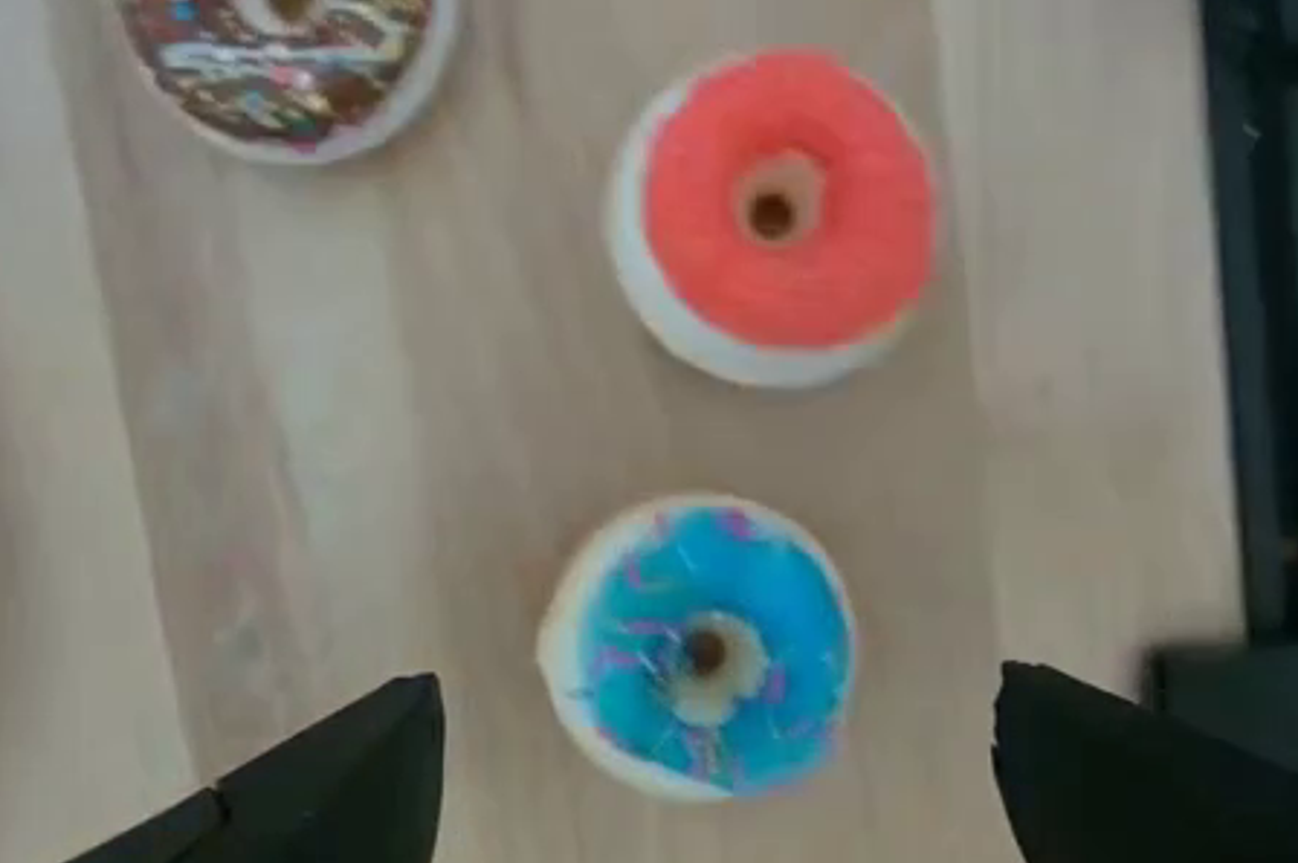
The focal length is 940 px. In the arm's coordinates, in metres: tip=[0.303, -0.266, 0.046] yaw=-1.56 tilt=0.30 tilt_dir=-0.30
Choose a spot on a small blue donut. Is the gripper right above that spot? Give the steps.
Small blue donut: at (696, 635)
Going straight down, the gripper lands at: (672, 642)
Gap right in the image ≈ 0.004 m
Gap up in the image ≈ 0.001 m
Image right, in the arm's axes = (cos(yaw), sin(yaw)) = (cos(-1.56), sin(-1.56)) = (0.011, -1.000)
Image up, in the arm's axes = (-sin(yaw), cos(yaw)) = (1.000, 0.011)
Move = gap right × image right + gap up × image up = 0.004 × (0.011, -1.000) + 0.001 × (1.000, 0.011) = (0.001, -0.004) m
Goal = tip + move = (0.303, -0.266) + (0.001, -0.004) = (0.304, -0.270) m
Length of the move = √(0.001² + (-0.004)²) = 0.004 m
Lined up (within 0.02 m)? 0.004 < 0.02, so yes
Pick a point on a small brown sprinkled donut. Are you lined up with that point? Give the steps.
Small brown sprinkled donut: at (299, 73)
Going straight down, the gripper lands at: (672, 642)
Gap right in the image ≈ -0.053 m
Gap up in the image ≈ 0.083 m
Image right, in the arm's axes = (cos(yaw), sin(yaw)) = (cos(-1.56), sin(-1.56)) = (0.011, -1.000)
Image up, in the arm's axes = (-sin(yaw), cos(yaw)) = (1.000, 0.011)
Move = gap right × image right + gap up × image up = -0.053 × (0.011, -1.000) + 0.083 × (1.000, 0.011) = (0.082, 0.054) m
Goal = tip + move = (0.303, -0.266) + (0.082, 0.054) = (0.385, -0.212) m
Length of the move = √(0.082² + 0.054²) = 0.098 m
Lined up (within 0.02 m)? 0.098 ≥ 0.02, so no
